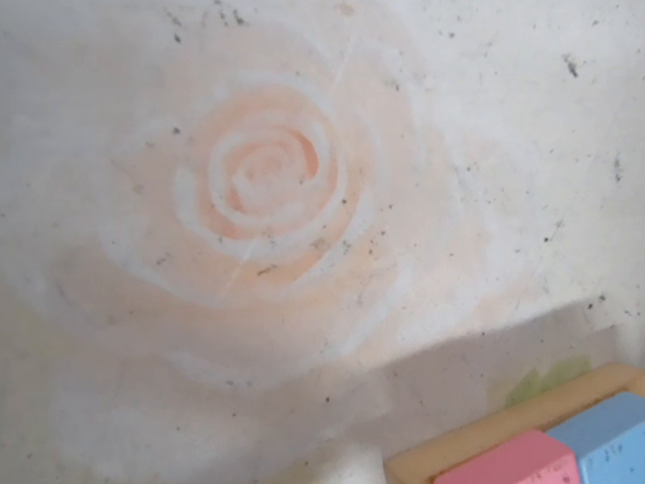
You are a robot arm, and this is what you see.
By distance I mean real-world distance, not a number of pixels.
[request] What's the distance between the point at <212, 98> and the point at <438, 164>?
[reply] ~5.1 cm
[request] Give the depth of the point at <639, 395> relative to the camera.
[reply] ~10.7 cm
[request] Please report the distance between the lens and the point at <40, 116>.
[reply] ~10.4 cm
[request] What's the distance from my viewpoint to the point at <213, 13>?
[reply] ~11.0 cm
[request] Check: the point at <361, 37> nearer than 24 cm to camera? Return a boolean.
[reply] True
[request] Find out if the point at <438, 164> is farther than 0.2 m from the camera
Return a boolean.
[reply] False
